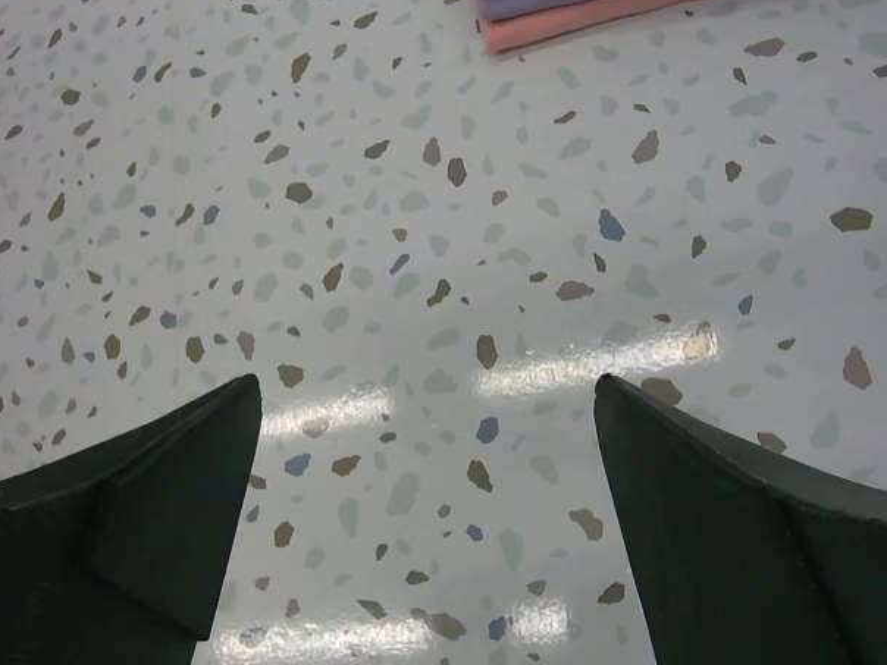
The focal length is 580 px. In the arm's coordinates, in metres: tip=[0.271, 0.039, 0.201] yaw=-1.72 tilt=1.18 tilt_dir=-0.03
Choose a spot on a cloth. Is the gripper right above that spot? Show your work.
Cloth: pixel (516, 33)
Where the gripper would land: (527, 444)
Offset right in the image ≈ 0.010 m
Offset up in the image ≈ 0.251 m
Image right, in the arm's axes = (cos(yaw), sin(yaw)) = (cos(-1.72), sin(-1.72)) = (-0.149, -0.989)
Image up, in the arm's axes = (-sin(yaw), cos(yaw)) = (0.989, -0.149)
Move = offset right × image right + offset up × image up = 0.010 × (-0.149, -0.989) + 0.251 × (0.989, -0.149) = (0.247, -0.047) m
New position = tip + move = (0.271, 0.039) + (0.247, -0.047) = (0.518, -0.008) m
Distance to move = √(0.247² + (-0.047)²) = 0.251 m
Lined up (within 0.02 m)? 0.251 ≥ 0.02, so no
